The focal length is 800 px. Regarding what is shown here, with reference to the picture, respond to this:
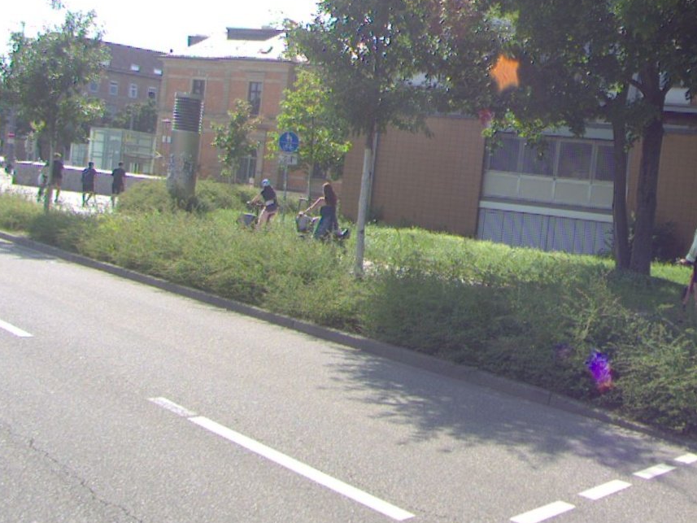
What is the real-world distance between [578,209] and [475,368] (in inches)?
862

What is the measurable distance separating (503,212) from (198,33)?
4850 cm

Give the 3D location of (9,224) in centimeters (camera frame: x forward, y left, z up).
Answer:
(2050, 758, 85)

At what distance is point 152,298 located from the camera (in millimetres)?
11941

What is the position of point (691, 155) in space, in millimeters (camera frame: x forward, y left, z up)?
(25946, -11735, 3501)

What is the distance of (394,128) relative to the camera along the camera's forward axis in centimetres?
1100

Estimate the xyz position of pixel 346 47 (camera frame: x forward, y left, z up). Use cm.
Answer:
(1013, 1, 256)

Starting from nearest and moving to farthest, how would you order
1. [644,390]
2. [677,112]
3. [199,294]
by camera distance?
[644,390], [199,294], [677,112]

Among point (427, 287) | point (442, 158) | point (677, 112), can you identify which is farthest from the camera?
point (677, 112)

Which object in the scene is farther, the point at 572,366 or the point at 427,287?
the point at 427,287

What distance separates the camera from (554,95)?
630 inches

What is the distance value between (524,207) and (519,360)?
899 inches

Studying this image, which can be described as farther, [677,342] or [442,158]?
[442,158]

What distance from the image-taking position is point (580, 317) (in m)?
7.55

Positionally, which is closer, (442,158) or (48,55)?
(48,55)

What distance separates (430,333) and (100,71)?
1297 centimetres

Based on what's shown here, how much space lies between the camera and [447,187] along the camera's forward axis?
31.4 metres

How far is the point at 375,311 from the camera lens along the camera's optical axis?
9548 mm

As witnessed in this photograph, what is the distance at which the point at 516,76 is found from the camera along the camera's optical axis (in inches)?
626

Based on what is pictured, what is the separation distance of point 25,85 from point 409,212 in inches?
637

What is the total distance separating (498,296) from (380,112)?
3007mm

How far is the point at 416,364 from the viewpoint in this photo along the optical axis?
8.44 m

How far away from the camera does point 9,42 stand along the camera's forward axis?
61.6 feet
